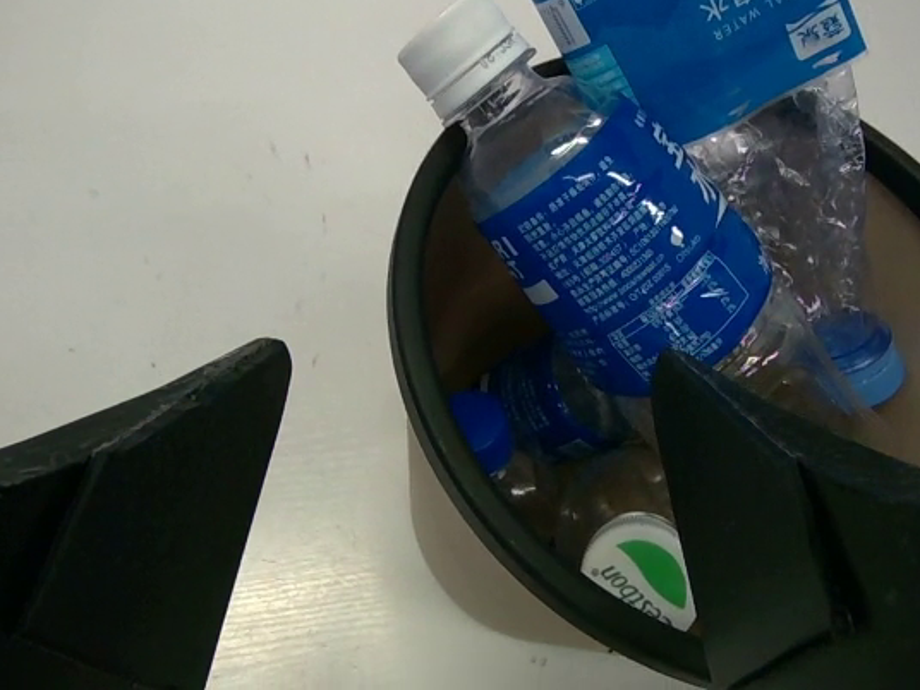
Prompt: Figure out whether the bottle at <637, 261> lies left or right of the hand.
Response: The bottle at <637, 261>? right.

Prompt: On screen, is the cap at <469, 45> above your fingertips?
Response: Yes.

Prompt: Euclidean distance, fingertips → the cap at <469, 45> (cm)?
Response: It's 8.2 centimetres.

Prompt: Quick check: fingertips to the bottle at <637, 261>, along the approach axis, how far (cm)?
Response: 3.3 centimetres forward.

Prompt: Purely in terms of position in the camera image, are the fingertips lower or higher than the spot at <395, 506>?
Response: In the camera image, the fingertips appear higher than the spot at <395, 506>.

